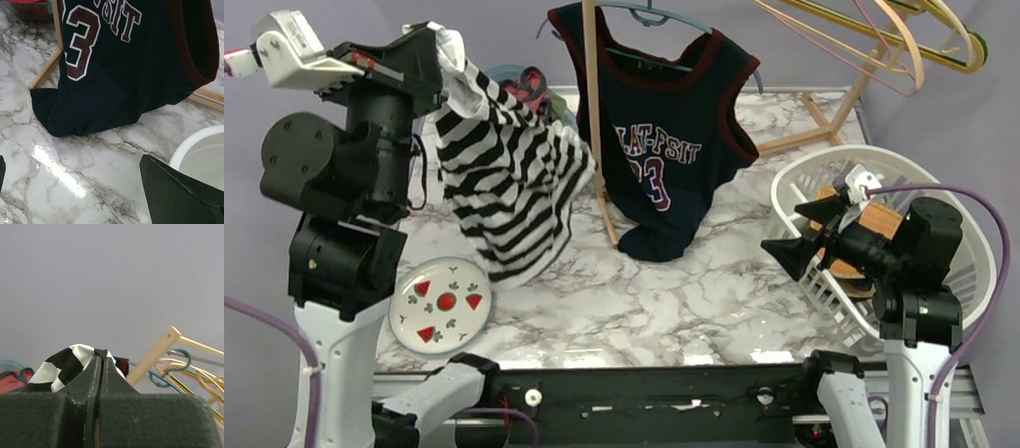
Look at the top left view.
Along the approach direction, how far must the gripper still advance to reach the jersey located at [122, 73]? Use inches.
9.6
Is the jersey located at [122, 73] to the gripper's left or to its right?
right
